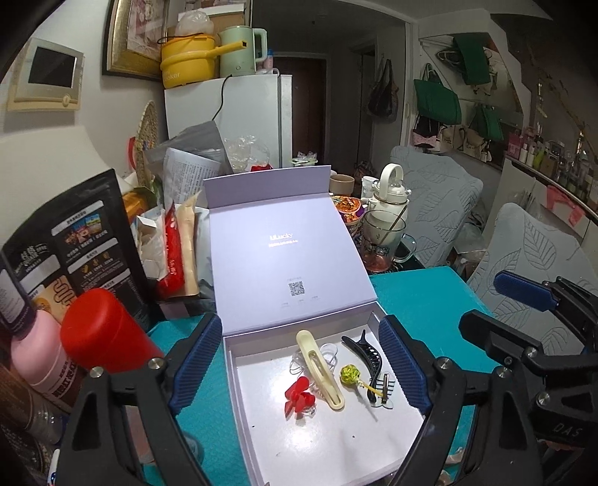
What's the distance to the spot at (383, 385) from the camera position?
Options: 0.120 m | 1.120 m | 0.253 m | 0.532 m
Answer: 0.253 m
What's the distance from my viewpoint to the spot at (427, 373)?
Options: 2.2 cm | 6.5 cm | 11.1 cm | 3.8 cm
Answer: 6.5 cm
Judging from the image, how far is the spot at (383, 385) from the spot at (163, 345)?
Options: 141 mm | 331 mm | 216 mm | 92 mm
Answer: 331 mm
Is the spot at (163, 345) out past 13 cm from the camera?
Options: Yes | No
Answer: Yes
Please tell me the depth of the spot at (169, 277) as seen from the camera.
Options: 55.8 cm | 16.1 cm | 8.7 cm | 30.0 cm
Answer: 30.0 cm
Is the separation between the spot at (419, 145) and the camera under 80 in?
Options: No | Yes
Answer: Yes
